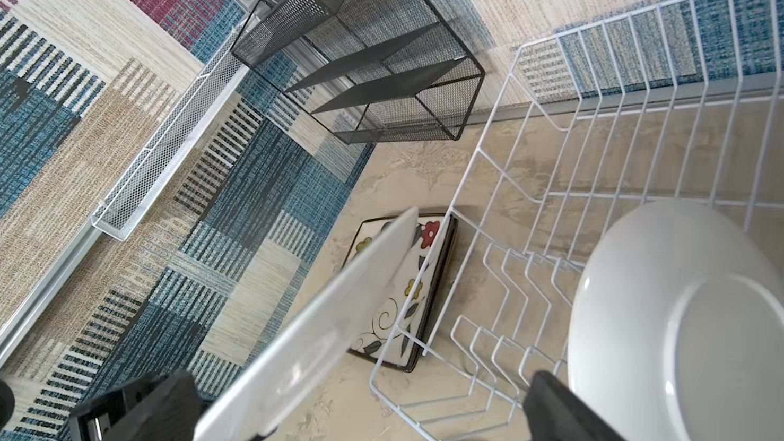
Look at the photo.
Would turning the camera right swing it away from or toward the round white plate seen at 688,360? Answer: toward
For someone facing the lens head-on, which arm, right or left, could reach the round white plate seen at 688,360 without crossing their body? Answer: left
